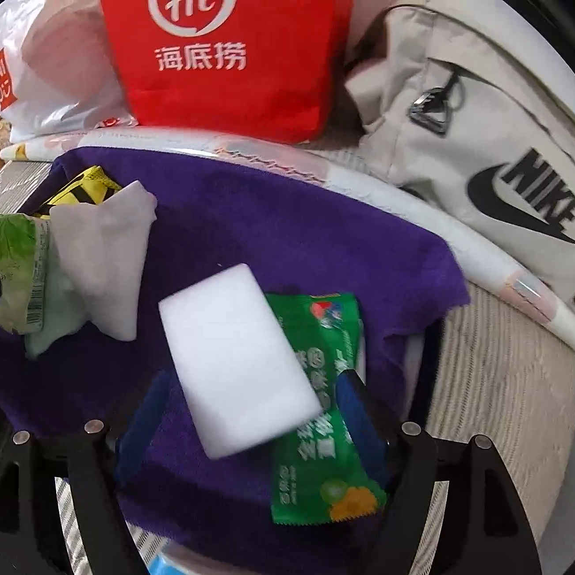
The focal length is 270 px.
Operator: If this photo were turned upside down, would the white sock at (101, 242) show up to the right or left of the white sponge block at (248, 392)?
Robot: right
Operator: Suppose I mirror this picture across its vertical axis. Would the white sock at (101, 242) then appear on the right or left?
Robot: right
